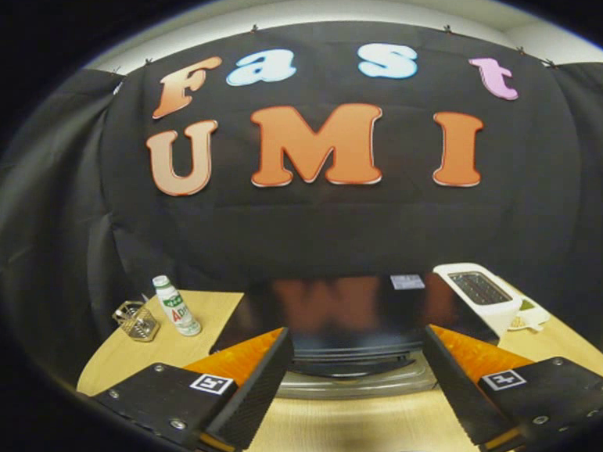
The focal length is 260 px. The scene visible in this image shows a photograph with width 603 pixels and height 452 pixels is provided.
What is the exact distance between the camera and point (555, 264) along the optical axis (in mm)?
652

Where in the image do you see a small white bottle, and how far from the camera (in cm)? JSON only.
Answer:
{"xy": [177, 306], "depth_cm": 49.3}

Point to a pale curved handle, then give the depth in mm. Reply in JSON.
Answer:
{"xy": [354, 382], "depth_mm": 280}

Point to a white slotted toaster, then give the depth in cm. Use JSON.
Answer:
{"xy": [485, 296], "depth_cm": 35.5}

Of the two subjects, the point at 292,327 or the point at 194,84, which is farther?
the point at 194,84

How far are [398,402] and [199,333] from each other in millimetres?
482

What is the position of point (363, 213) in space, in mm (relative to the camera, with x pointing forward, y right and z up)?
(784, 191, 48)

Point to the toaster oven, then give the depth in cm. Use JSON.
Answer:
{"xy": [350, 324], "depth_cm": 28.9}

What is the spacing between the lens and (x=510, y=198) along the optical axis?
2.190 feet

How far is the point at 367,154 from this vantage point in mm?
734

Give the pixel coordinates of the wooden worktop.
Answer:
[327, 436]

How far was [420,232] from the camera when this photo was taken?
0.765 meters

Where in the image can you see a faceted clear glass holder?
[137,321]

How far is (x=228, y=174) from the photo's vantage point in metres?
0.829

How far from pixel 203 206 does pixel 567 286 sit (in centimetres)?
154.8

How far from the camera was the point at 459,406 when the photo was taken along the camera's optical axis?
0.063 meters

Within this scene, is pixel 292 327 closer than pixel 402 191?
Yes

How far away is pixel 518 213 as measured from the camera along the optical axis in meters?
0.668

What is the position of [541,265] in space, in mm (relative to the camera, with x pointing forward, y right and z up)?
(676, 946, -166)

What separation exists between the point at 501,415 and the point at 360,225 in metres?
0.775

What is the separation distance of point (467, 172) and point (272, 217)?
2.177 ft

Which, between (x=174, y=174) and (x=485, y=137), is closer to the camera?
(x=485, y=137)

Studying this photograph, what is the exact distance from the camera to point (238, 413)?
6.4 cm
